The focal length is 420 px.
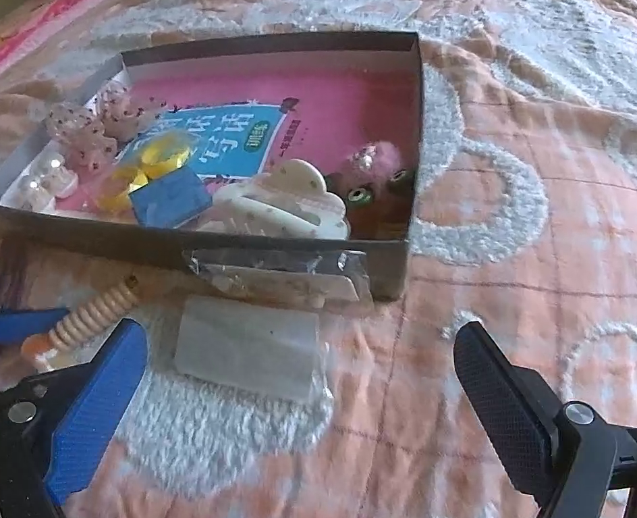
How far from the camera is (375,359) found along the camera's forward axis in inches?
7.10

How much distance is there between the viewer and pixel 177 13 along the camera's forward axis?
0.507 m

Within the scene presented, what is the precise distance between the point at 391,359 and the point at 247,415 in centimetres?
6.8

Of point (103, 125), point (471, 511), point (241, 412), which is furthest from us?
point (103, 125)

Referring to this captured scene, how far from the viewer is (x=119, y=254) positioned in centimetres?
22.1

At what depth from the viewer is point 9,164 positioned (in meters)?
0.256

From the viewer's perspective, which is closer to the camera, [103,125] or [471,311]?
[471,311]

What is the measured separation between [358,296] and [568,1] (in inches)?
22.27

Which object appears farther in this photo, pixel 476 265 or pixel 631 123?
pixel 631 123

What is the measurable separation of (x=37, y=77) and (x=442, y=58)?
0.556 meters

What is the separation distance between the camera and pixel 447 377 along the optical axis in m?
0.169

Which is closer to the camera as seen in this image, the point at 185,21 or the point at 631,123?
the point at 631,123

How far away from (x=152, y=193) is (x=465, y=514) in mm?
221

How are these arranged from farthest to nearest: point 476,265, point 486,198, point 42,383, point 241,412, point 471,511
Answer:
1. point 486,198
2. point 476,265
3. point 241,412
4. point 471,511
5. point 42,383

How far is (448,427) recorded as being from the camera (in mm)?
156

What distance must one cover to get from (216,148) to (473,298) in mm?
195

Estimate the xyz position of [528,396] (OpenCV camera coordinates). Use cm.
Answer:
(4.6, 3.1, 8.0)

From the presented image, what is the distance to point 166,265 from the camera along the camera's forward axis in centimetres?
21.9

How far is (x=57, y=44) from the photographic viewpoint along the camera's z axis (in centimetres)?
55.3

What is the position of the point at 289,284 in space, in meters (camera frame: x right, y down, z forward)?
(-0.012, 0.011, 0.170)

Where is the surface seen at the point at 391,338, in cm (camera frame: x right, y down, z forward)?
(3.3, 3.7, 18.5)

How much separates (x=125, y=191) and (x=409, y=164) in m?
0.173

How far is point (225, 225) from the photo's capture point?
21.2 cm
